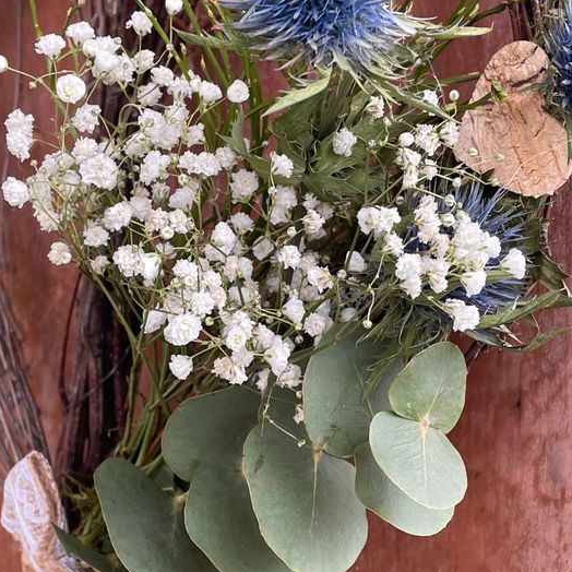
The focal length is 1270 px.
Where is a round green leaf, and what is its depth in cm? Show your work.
Position in the image: (304, 503)
Edges: (258, 426), (344, 571)
Size in pixels = √((344 - 258)² + (571 - 426)²) = 169 px
Physical size ≈ 4.6 cm
Depth = focal length × physical size / size in pixels = 1270 × 4.6 / 169 = 34.6 cm
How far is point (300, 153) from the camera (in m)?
0.323
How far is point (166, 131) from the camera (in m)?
0.342
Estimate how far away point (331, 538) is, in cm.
34.7
